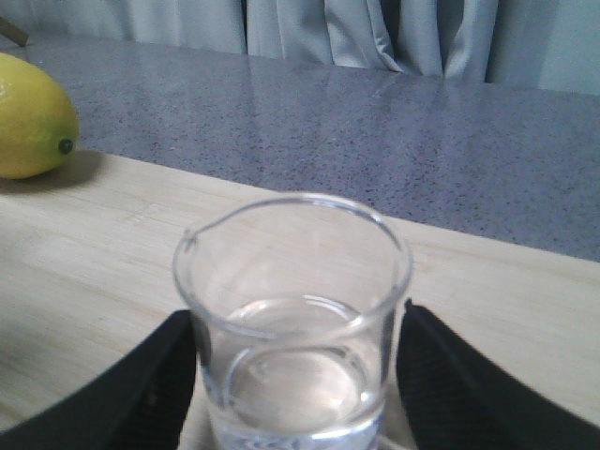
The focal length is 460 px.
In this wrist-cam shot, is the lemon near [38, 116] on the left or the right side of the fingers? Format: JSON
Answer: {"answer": "left"}
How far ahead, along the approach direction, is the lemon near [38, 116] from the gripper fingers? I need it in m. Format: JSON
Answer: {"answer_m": 0.133}
